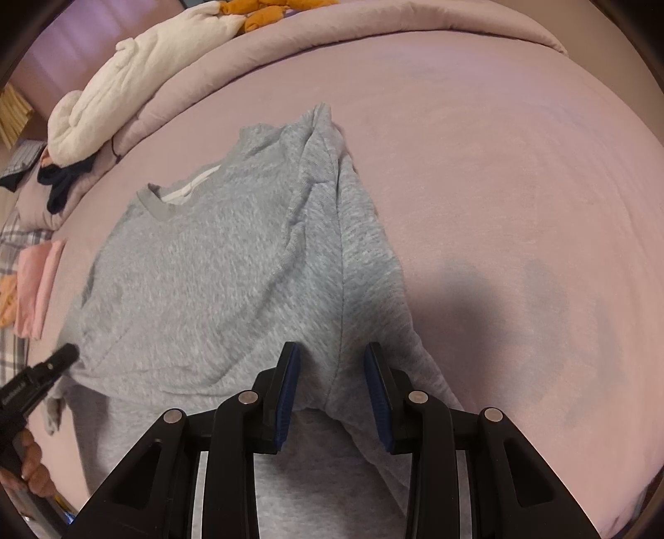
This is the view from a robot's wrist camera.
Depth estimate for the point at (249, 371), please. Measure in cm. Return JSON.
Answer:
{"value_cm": 12.7}
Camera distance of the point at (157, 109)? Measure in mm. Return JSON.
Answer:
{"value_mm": 335}
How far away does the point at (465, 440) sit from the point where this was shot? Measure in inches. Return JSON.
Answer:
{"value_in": 2.4}
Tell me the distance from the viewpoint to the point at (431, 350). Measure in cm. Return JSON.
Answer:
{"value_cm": 11.3}
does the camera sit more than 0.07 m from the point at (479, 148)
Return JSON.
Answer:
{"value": true}
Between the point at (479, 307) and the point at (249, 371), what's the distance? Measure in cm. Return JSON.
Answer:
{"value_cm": 12.4}
